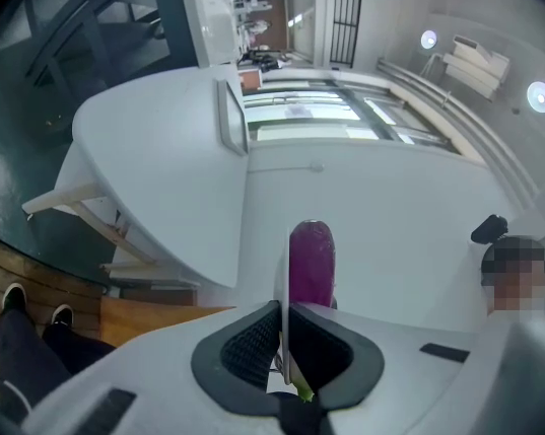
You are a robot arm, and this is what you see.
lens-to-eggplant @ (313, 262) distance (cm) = 11.0
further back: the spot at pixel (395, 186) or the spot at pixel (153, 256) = spot at pixel (395, 186)
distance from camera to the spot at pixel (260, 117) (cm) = 207.8
